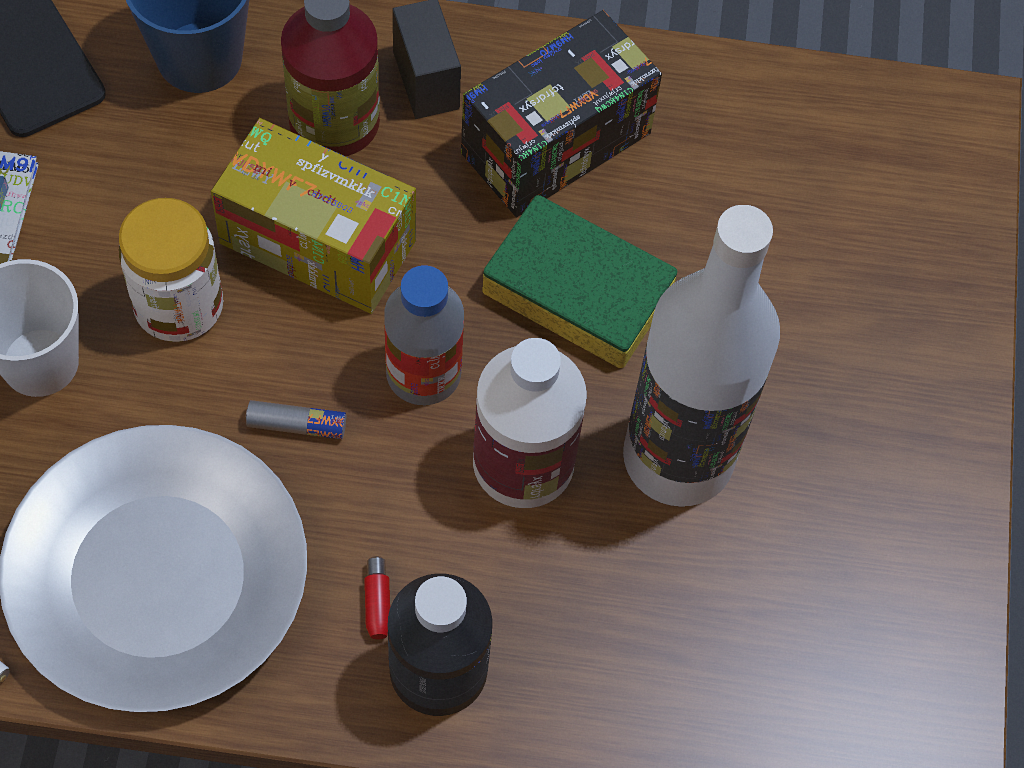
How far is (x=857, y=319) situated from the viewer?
55.16 inches

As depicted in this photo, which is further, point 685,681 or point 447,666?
point 685,681

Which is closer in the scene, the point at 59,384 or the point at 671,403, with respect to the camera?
the point at 671,403

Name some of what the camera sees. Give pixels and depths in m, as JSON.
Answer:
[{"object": "box", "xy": [315, 215], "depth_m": 1.335}, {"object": "bottle", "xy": [423, 337], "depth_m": 1.276}]

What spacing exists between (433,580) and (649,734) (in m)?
0.20

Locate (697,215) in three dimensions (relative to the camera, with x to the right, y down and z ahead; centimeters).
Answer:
(13.3, -12.1, 143.3)

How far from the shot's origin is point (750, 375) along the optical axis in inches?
45.95

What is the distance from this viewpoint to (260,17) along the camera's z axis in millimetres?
1492

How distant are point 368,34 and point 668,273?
0.26 meters

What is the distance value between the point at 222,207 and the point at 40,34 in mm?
233

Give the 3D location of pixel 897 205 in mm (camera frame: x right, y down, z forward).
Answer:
(279, -129, 1444)

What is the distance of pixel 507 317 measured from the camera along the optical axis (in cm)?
139.0

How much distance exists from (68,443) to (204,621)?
16.0 centimetres

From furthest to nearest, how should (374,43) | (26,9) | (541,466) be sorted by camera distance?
(26,9) → (374,43) → (541,466)

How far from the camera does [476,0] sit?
230.6 centimetres

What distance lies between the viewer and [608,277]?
1.37 m

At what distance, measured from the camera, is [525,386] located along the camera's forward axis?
1.21 metres

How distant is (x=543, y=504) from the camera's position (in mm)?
1328
